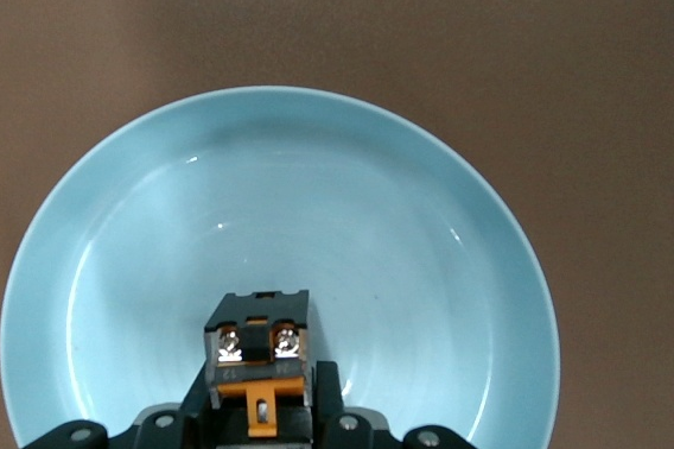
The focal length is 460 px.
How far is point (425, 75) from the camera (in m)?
0.157
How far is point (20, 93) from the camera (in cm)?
16.8
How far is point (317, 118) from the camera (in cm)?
15.0
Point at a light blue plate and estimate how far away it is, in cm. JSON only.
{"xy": [255, 188], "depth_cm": 16.0}
